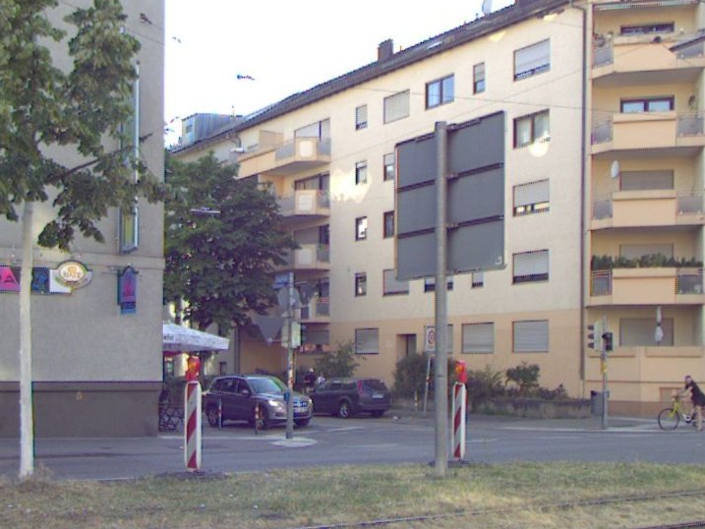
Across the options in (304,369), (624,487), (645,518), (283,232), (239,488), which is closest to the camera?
(645,518)

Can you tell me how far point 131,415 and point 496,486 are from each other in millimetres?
12617

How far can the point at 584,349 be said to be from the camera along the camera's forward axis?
1521 inches

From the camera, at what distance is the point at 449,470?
467 inches

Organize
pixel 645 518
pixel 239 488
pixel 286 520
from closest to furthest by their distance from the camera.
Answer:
pixel 286 520
pixel 645 518
pixel 239 488

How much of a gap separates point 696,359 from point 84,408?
24.2 metres

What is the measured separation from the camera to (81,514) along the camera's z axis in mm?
8242

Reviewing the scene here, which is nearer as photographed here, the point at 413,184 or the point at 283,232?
the point at 413,184

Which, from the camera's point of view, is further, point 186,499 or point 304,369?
point 304,369

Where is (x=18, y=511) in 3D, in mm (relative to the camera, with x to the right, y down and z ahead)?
(-2933, 2079, 8102)

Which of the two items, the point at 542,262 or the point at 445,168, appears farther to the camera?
the point at 542,262

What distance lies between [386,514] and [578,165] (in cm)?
3257

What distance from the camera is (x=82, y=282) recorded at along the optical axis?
20904mm

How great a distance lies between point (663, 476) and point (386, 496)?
13.7 ft

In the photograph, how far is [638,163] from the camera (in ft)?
130

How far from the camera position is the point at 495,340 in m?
42.5

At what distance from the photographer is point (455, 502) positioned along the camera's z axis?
379 inches

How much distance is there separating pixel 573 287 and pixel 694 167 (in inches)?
236

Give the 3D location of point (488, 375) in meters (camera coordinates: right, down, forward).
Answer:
(5.14, 4.12, 37.97)

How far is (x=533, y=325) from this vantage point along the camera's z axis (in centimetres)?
4093

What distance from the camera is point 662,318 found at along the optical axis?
3903 centimetres

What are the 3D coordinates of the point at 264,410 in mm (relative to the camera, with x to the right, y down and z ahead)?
(-2772, 4368, 29822)

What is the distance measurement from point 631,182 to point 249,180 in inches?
789
